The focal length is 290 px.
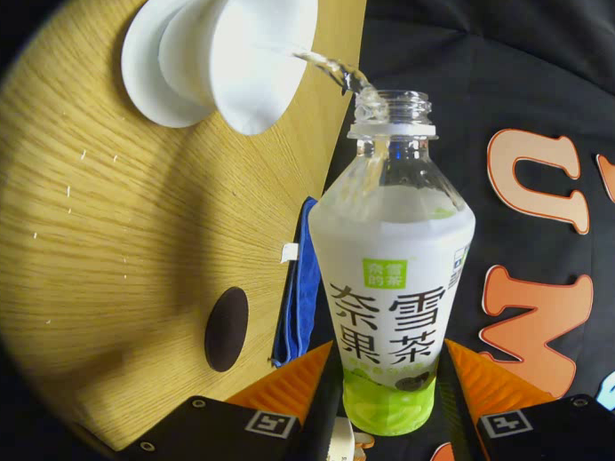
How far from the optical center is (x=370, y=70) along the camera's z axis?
0.590 m

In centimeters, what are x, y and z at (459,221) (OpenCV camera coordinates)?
(4.3, -0.3, 7.3)

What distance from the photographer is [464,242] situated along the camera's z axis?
0.075 meters

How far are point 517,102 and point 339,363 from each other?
2.421ft

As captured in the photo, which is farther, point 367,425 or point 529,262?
point 529,262

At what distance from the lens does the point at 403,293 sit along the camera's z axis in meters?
0.080

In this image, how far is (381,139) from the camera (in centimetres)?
8.0

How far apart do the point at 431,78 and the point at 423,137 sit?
650 millimetres

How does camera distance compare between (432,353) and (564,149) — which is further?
(564,149)

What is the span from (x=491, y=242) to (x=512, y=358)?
29.9 centimetres

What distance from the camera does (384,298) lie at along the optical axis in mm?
82

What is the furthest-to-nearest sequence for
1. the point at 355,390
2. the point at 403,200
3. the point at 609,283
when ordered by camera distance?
the point at 609,283, the point at 355,390, the point at 403,200

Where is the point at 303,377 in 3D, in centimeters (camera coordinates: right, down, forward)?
(-0.6, 7.0, 10.8)

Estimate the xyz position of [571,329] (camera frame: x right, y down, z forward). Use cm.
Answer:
(56.4, 27.5, 40.3)

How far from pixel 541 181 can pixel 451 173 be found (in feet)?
0.766

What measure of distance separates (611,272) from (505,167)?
1.450 ft

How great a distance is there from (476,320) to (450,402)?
0.510 m

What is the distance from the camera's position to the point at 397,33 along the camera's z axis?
0.542m

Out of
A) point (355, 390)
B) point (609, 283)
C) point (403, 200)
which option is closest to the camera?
point (403, 200)

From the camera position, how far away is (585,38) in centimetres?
36.8

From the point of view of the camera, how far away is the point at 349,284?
0.086 m

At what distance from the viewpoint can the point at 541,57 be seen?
46.3 centimetres

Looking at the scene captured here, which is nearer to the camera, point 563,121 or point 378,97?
point 378,97
